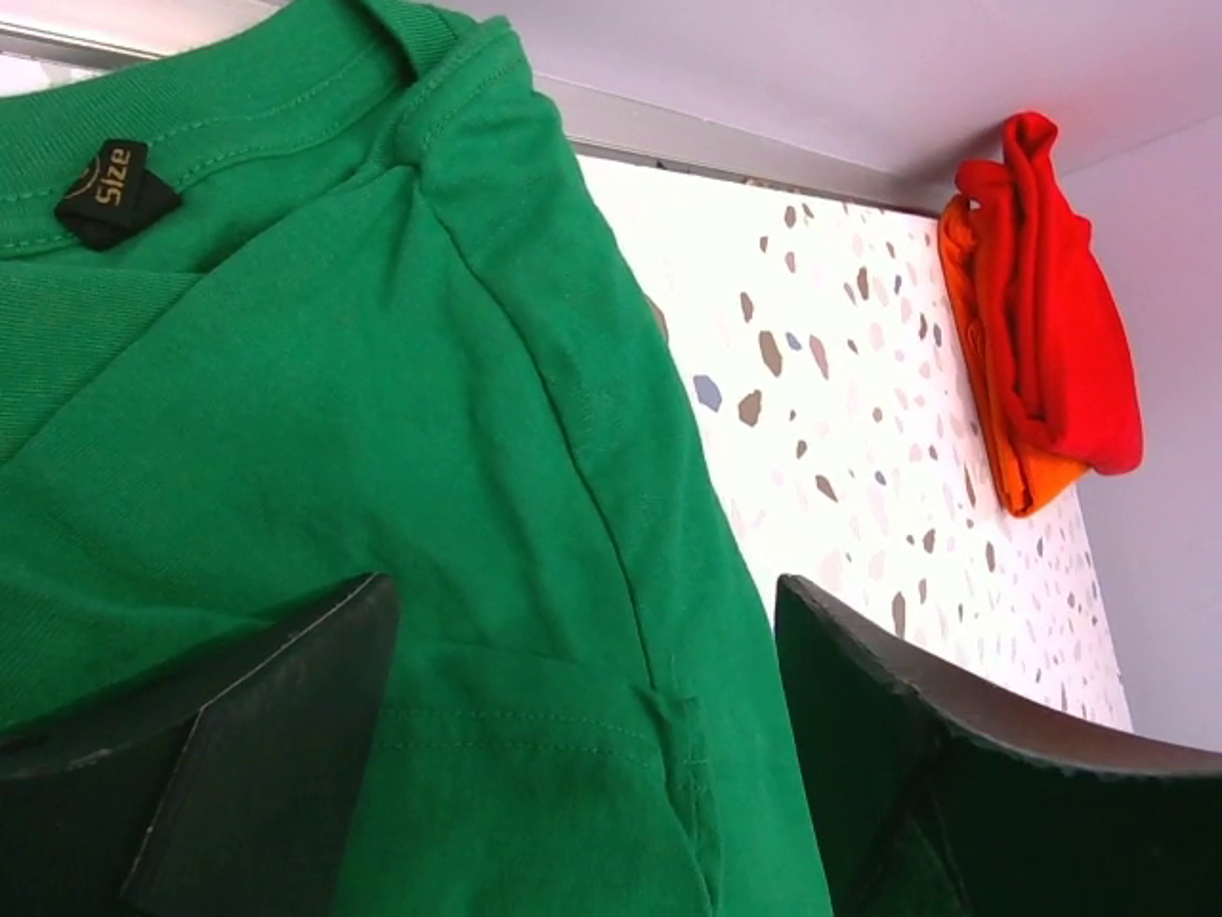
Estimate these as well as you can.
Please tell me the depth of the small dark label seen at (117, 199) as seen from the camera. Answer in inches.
Roughly 4.9 inches from the viewpoint.
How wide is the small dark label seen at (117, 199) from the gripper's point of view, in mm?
My estimate is 16 millimeters.
